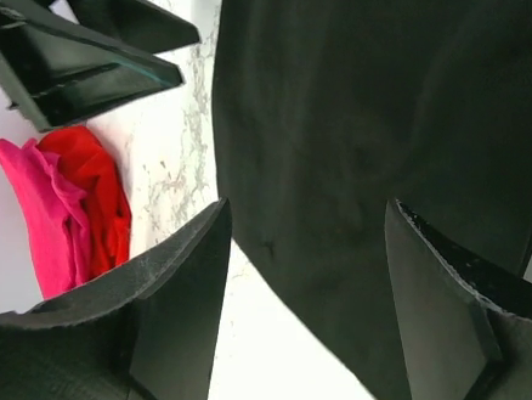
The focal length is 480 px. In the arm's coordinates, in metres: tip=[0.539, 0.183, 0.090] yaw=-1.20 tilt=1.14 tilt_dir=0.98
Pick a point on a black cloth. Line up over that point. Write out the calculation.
Black cloth: at (414, 55)
Where the gripper would land: (428, 196)
Error right in the picture ≈ -0.006 m
Error up in the picture ≈ 0.055 m
Picture right, in the arm's axes = (cos(yaw), sin(yaw)) = (cos(-1.20), sin(-1.20)) = (0.362, -0.932)
Picture up, in the arm's axes = (-sin(yaw), cos(yaw)) = (0.932, 0.362)
Move = error right × picture right + error up × picture up = -0.006 × (0.362, -0.932) + 0.055 × (0.932, 0.362) = (0.049, 0.026) m
Target = tip + move = (0.539, 0.183) + (0.049, 0.026) = (0.588, 0.209) m
Distance to move = √(0.049² + 0.026²) = 0.055 m
Lined up already (within 0.02 m)? 0.055 ≥ 0.02, so no
